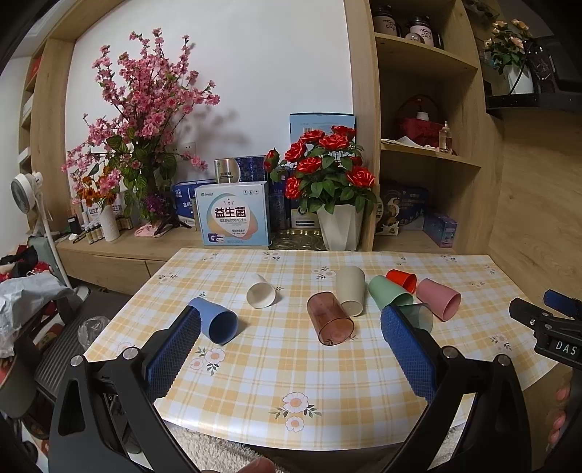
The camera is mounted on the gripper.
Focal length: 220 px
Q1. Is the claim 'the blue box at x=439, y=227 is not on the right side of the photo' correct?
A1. No.

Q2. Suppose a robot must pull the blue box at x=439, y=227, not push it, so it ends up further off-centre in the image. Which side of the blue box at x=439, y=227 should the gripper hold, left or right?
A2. Right.

